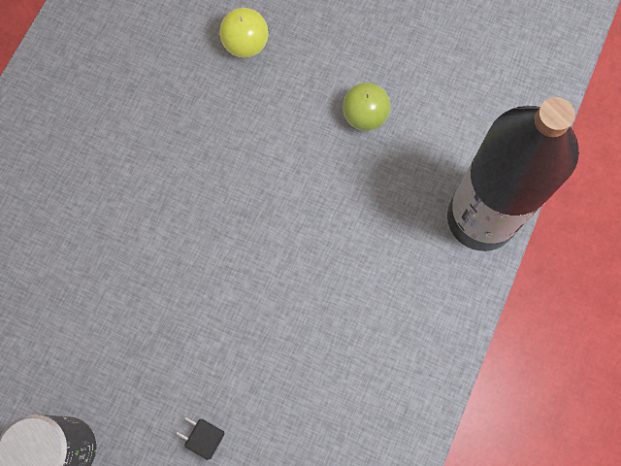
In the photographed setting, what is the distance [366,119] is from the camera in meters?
0.913

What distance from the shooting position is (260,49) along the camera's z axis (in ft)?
3.152

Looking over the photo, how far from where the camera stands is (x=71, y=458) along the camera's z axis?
2.537 feet

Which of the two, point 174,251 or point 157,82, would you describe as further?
point 157,82

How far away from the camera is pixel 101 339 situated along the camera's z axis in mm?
893

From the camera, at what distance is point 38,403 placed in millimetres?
875

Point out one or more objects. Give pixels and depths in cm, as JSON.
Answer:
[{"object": "bottle", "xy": [514, 174], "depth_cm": 68.0}]

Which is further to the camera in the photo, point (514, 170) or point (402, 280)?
point (402, 280)

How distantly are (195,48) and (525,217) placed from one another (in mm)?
498

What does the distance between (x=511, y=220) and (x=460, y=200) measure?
74 millimetres

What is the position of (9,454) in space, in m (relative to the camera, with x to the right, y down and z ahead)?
(-0.309, 0.227, 0.754)

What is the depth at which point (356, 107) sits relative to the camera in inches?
35.84

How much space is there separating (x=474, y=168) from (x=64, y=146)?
534 millimetres

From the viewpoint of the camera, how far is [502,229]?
0.815 m

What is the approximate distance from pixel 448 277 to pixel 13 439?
0.523 meters

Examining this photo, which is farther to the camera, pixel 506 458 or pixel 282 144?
pixel 506 458

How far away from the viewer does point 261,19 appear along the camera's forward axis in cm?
94.9

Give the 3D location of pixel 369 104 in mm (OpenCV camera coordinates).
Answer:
(72, -159, 907)
